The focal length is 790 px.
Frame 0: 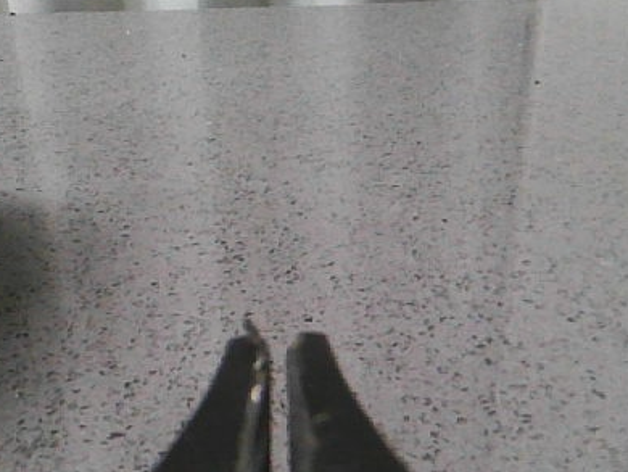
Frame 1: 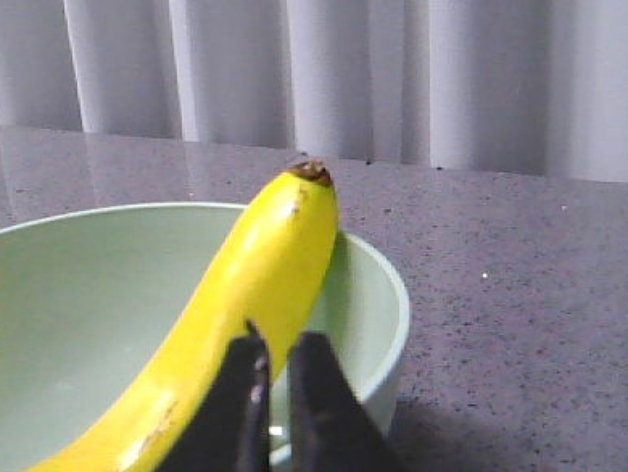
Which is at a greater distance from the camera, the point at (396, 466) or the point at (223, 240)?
point at (223, 240)
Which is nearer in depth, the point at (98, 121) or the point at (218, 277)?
point at (218, 277)
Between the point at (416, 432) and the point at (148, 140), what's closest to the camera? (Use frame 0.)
point at (416, 432)
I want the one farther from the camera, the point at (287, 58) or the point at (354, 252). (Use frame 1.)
point at (287, 58)
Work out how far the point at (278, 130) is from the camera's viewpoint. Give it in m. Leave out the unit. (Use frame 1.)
0.765
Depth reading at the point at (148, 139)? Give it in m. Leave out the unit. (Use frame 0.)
0.399
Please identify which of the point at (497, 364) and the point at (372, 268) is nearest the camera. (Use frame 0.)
point at (497, 364)
